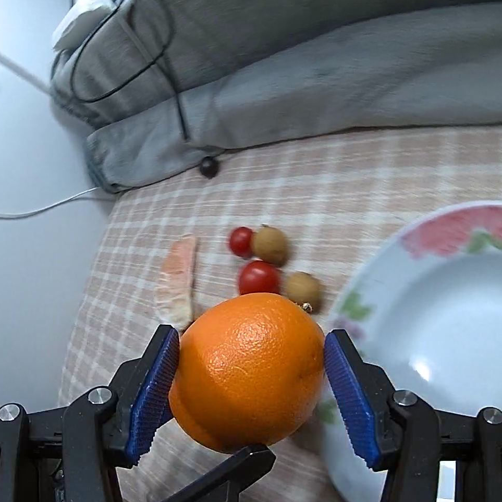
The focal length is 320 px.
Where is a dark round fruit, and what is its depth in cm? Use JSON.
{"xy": [208, 167], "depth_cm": 34.2}
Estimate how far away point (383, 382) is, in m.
0.081
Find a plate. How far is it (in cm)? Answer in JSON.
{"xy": [484, 303], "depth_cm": 14.1}
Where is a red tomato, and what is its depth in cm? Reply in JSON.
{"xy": [258, 278], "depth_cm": 22.4}
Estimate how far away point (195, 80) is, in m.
0.320
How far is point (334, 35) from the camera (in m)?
0.205
